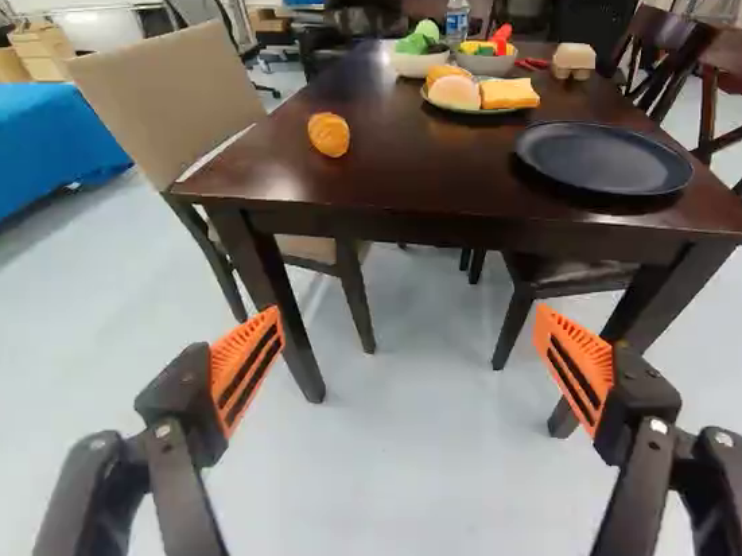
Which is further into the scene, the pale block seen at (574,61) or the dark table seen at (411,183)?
the pale block

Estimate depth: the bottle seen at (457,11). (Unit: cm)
88 cm

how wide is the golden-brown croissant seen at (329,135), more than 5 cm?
yes

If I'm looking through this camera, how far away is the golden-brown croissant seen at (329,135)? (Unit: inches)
20 in

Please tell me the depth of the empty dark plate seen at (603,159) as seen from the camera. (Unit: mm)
506 mm

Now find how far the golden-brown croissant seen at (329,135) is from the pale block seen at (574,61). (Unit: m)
0.72 m

